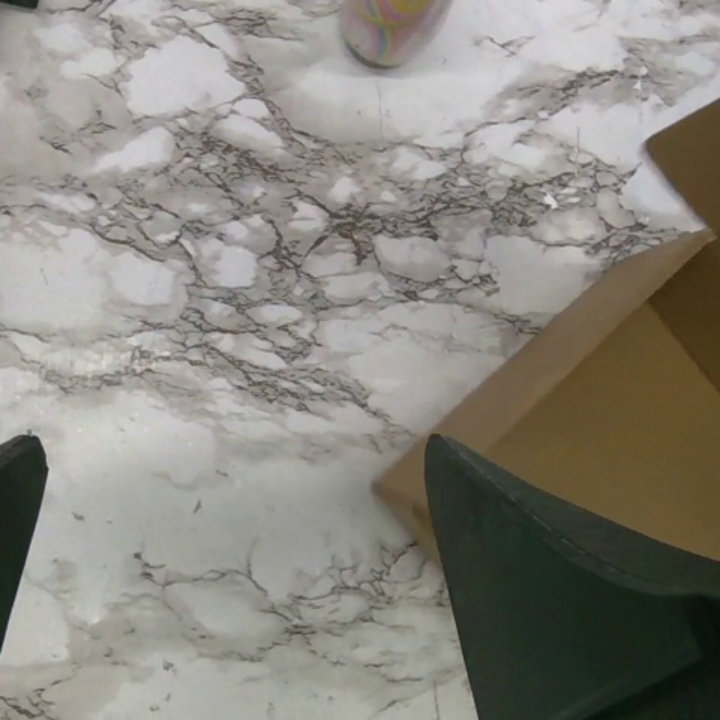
Measuring x from the photo's centre, increasing to the left, is the paper box located at 689,411's horizontal error positive or negative?
Answer: Negative
Is the paper box located at 689,411 most distant from the right or left edge of the photo?
Answer: Left
